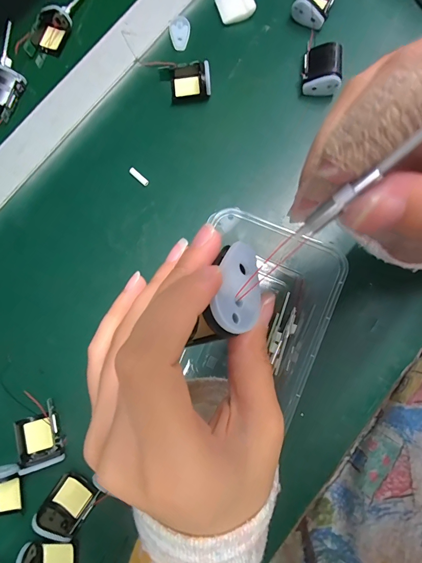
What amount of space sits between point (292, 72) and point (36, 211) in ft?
0.987

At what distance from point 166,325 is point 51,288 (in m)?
0.272

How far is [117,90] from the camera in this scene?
0.342m

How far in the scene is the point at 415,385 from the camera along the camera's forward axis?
259mm

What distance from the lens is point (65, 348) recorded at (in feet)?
1.016

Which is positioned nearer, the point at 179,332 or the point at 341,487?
the point at 179,332

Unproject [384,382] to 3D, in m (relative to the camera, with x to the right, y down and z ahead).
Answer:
(0.152, 0.089, 0.284)

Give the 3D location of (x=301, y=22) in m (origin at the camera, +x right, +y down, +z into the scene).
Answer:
(0.096, -0.274, 0.343)

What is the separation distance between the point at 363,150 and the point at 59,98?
0.368 metres

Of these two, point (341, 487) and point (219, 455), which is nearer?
point (219, 455)

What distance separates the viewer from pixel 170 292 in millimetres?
93

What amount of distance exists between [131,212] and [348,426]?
27.9 cm

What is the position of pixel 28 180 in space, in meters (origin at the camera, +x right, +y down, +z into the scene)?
(-0.187, -0.104, 0.333)

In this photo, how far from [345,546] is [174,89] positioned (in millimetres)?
427

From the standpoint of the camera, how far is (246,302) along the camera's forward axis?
0.386 ft

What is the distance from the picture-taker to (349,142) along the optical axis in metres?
0.078

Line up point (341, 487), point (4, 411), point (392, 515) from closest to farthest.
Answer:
point (392, 515) < point (341, 487) < point (4, 411)

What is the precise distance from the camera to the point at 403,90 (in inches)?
2.84

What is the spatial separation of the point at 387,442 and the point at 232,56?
0.393 meters

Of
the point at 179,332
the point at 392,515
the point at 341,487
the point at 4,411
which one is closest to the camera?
the point at 179,332

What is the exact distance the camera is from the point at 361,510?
0.229 metres

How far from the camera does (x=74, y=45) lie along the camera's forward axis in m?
0.372

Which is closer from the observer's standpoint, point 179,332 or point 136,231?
point 179,332
